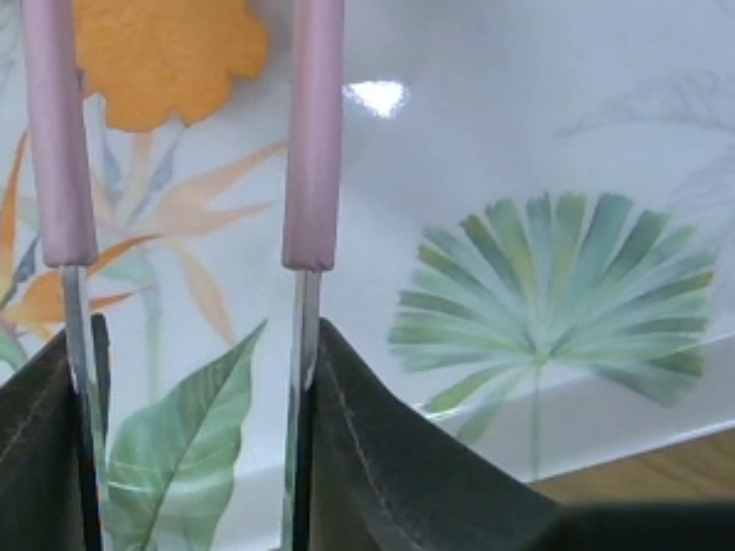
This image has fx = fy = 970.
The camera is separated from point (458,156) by 20.4 cm.
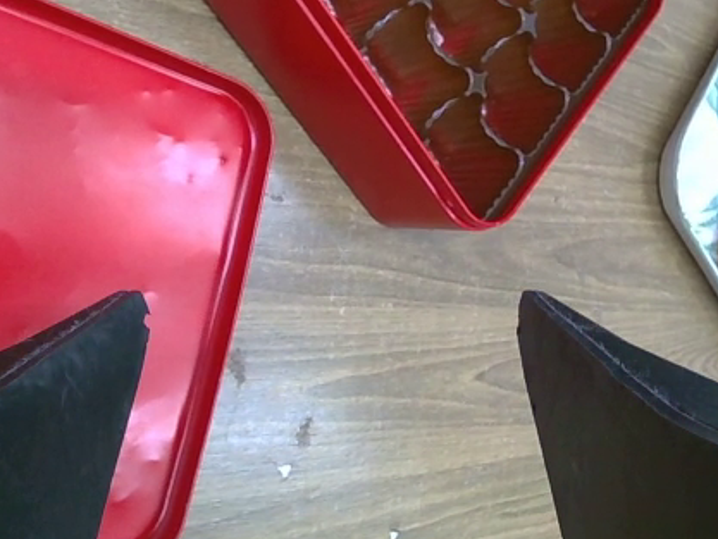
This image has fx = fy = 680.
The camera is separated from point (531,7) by 29.9 cm.
